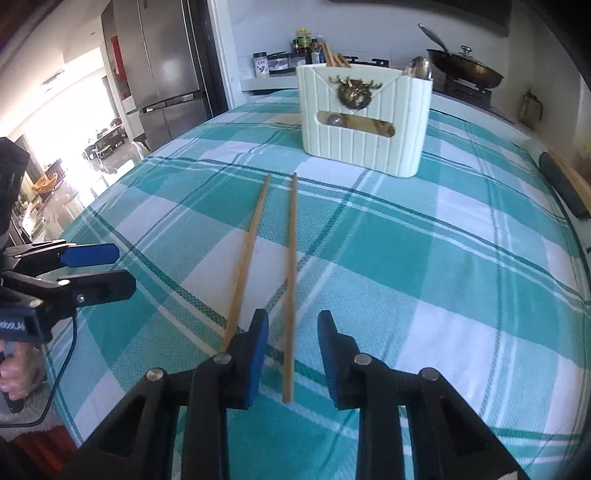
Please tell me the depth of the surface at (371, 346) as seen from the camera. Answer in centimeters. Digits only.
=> 12.7
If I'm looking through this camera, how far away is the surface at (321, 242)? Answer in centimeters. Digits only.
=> 18.5
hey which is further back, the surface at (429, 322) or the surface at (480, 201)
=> surface at (480, 201)
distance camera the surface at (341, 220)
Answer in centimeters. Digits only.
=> 19.9
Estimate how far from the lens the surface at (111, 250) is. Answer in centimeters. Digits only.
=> 15.4
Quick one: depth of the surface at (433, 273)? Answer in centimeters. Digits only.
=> 15.4
